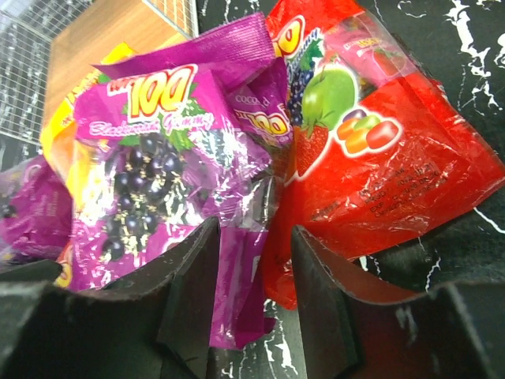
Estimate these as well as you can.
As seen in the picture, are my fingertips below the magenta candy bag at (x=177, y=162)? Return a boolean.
true
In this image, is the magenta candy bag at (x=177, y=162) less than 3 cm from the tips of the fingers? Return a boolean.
false
